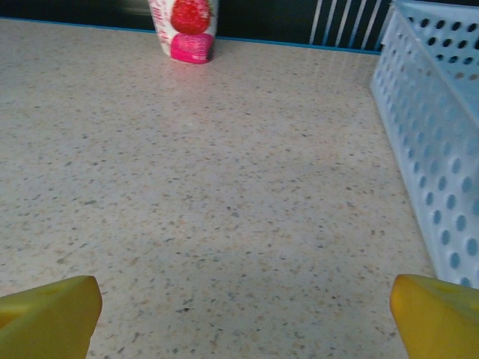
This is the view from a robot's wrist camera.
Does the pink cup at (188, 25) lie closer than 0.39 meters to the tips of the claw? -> yep
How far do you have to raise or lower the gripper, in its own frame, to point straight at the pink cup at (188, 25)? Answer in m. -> 0.085 up
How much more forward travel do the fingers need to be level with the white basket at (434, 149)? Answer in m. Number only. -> 0.112
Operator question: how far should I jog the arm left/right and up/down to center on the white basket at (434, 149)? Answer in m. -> 0.124 right, then 0.008 up
